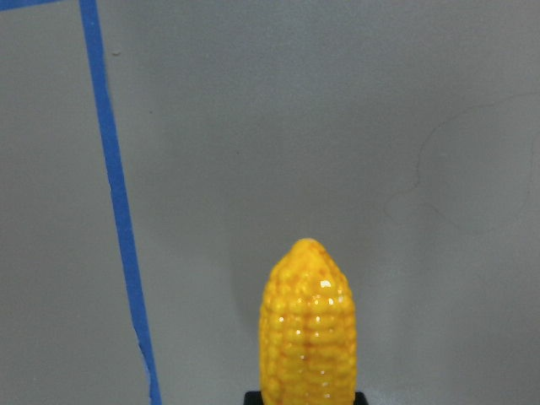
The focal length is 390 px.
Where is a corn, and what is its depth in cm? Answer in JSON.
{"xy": [306, 321], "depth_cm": 13.6}
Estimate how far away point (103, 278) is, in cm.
24.1
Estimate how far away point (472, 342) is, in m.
0.23
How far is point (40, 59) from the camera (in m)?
0.23
